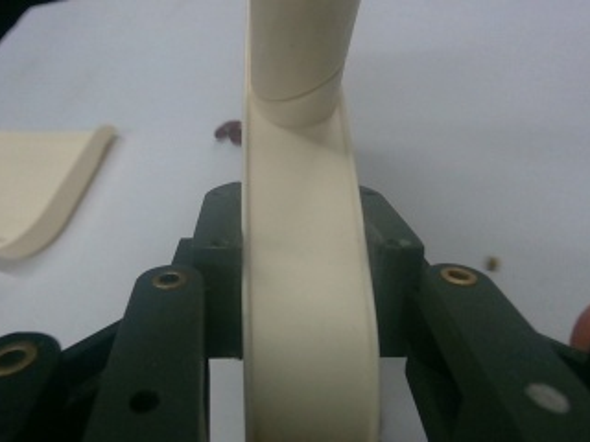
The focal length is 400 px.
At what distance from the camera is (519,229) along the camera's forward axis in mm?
154

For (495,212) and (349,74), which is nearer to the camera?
(495,212)

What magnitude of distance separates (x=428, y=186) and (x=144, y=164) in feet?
0.530

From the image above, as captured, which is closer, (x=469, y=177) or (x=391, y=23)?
(x=469, y=177)

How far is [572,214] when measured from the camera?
151 millimetres

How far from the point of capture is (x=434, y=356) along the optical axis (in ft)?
0.239

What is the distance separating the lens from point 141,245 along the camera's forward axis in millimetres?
205

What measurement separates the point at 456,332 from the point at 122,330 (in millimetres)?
51

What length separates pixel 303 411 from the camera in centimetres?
7.0

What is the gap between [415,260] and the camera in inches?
3.17

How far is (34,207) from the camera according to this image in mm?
247

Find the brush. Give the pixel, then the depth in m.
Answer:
[310,277], 0.080 m

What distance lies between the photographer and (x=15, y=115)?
12.75 inches

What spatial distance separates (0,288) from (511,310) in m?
0.261

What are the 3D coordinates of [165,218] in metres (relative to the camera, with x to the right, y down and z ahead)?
(-0.070, -0.001, 0.210)

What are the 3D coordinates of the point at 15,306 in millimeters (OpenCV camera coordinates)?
(-157, 48, 211)

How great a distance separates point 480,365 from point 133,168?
0.747 feet

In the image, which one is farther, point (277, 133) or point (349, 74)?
point (349, 74)
